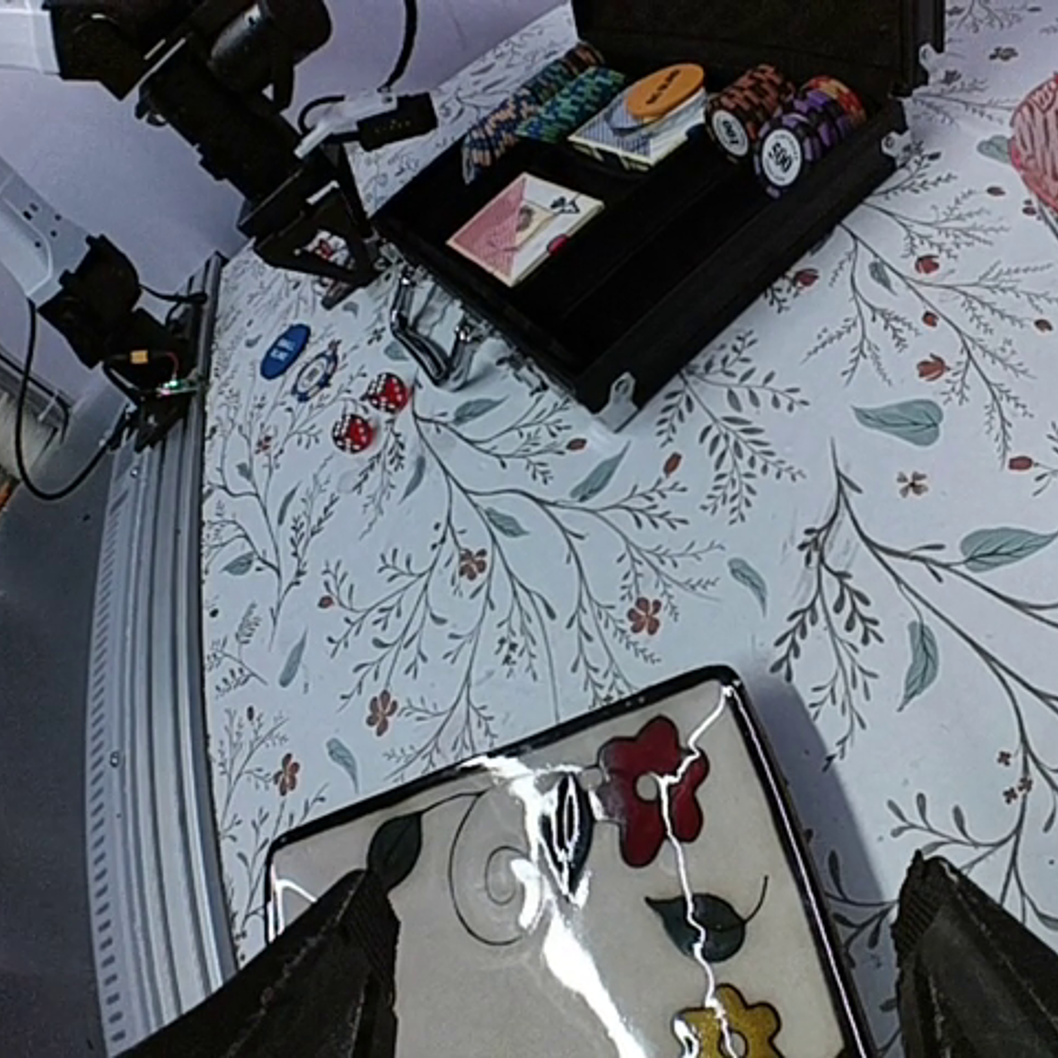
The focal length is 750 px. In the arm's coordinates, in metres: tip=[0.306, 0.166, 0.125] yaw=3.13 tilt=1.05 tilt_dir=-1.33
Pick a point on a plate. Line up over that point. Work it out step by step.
Plate: pixel (605, 891)
Where the gripper would land: (812, 917)
Error right in the image ≈ -0.064 m
Error up in the image ≈ 0.012 m
Image right, in the arm's axes = (cos(yaw), sin(yaw)) = (cos(3.13), sin(3.13)) = (-1.000, 0.012)
Image up, in the arm's axes = (-sin(yaw), cos(yaw)) = (-0.012, -1.000)
Move = error right × image right + error up × image up = -0.064 × (-1.000, 0.012) + 0.012 × (-0.012, -1.000) = (0.064, -0.013) m
Goal = tip + move = (0.306, 0.166) + (0.064, -0.013) = (0.370, 0.153) m
Length of the move = √(0.064² + (-0.013)²) = 0.065 m
Lined up before moving (within 0.02 m)? 0.065 ≥ 0.02, so no
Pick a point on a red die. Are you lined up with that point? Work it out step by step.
Red die: pixel (355, 430)
Where the gripper would land: (812, 917)
Error right in the image ≈ -0.224 m
Error up in the image ≈ 0.254 m
Image right, in the arm's axes = (cos(yaw), sin(yaw)) = (cos(3.13), sin(3.13)) = (-1.000, 0.012)
Image up, in the arm's axes = (-sin(yaw), cos(yaw)) = (-0.012, -1.000)
Move = error right × image right + error up × image up = -0.224 × (-1.000, 0.012) + 0.254 × (-0.012, -1.000) = (0.221, -0.257) m
Goal = tip + move = (0.306, 0.166) + (0.221, -0.257) = (0.527, -0.091) m
Length of the move = √(0.221² + (-0.257)²) = 0.339 m
Lined up (within 0.02 m)? 0.339 ≥ 0.02, so no
